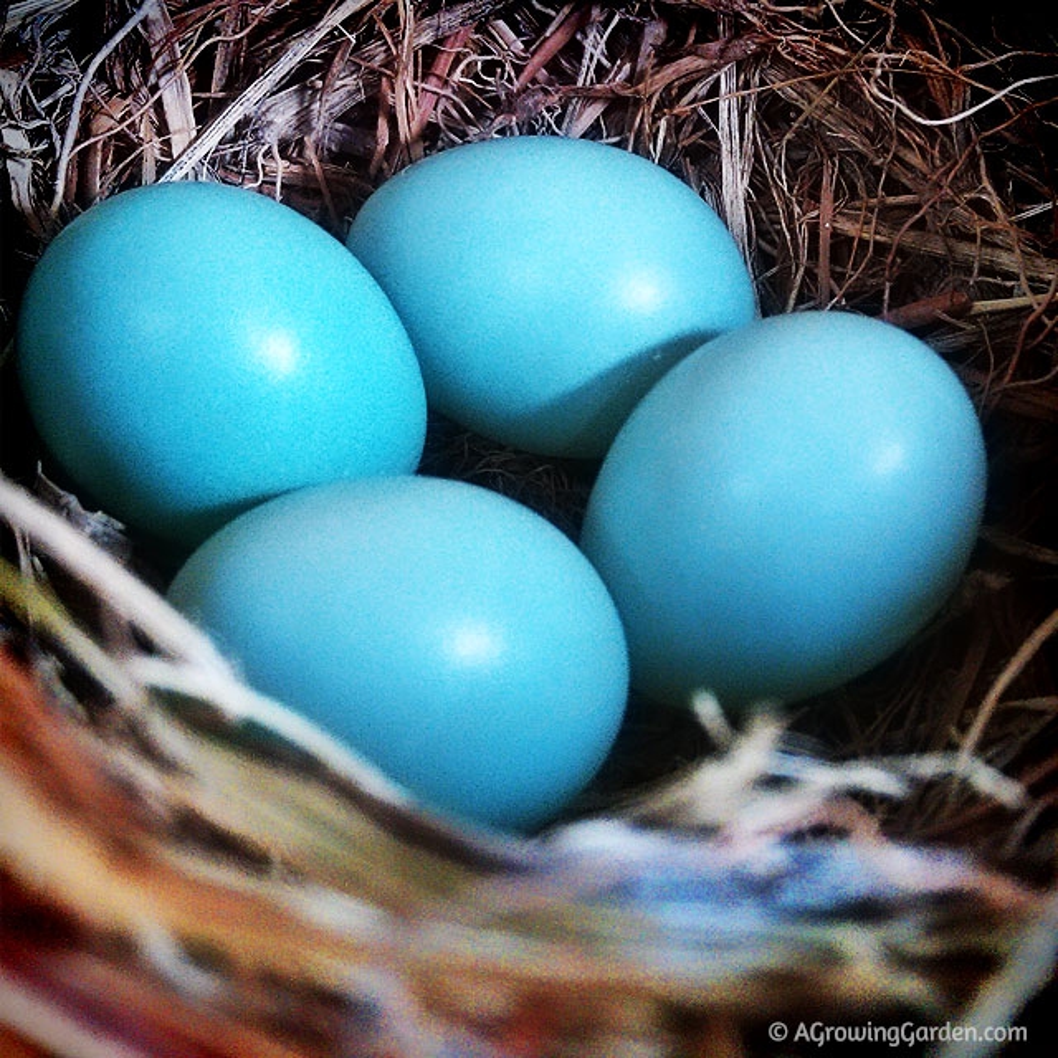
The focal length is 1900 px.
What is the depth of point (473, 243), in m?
0.102
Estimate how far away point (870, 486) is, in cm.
9.0
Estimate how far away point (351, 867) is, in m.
0.069
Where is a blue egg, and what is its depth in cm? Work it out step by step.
Position in the image: (424, 635)
Opposite edges: (215, 536), (615, 731)
Span in the image = sqrt((615 - 215)^2 + (731 - 536)^2) = 445 px
Real span ≈ 2.0 cm
Depth = focal length * real span / span in the image = 1900 * 2.0 / 445 = 8.5 cm
